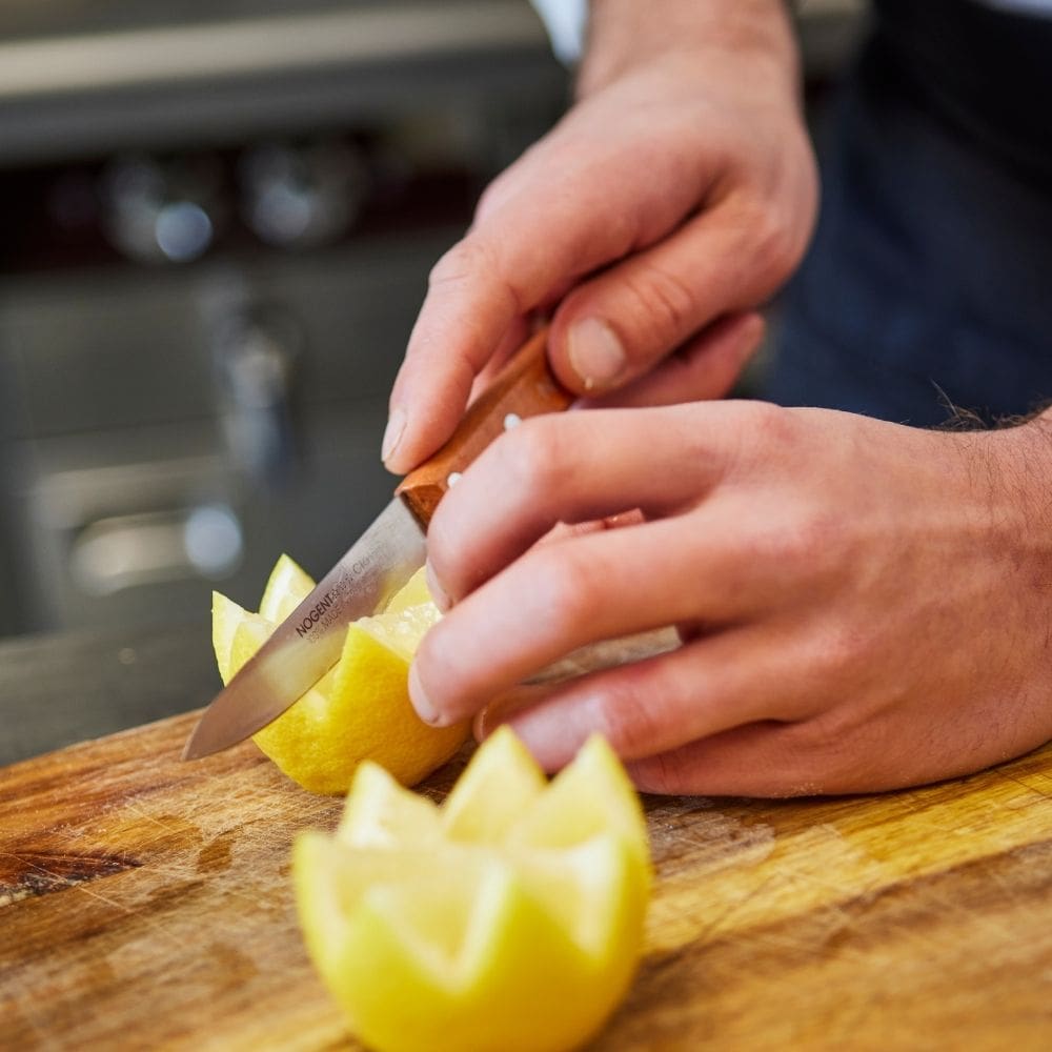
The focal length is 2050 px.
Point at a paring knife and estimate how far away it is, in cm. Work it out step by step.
Location: (372, 562)
Edges: (196, 757), (546, 331)
Span in the image = √((546 − 196)² + (757 − 331)²) = 551 px
Real span ≈ 12.8 cm
Depth = focal length × real span / span in the image = 2050 × 12.8 / 551 = 47.6 cm
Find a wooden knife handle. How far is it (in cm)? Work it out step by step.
Location: (488, 423)
Edges: (408, 505), (547, 328)
Span in the image = √((547 − 408)² + (505 − 328)²) = 225 px
Real span ≈ 5.5 cm
Depth = focal length × real span / span in the image = 2050 × 5.5 / 225 = 50.1 cm
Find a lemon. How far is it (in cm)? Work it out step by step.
Location: (345, 690)
Edges: (215, 593), (431, 770)
Span in the image = √((431 − 215)² + (770 − 593)²) = 279 px
Real span ≈ 6.4 cm
Depth = focal length × real span / span in the image = 2050 × 6.4 / 279 = 47.0 cm
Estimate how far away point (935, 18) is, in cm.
65.7
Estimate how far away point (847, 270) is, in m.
0.716
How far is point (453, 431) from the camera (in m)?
0.487
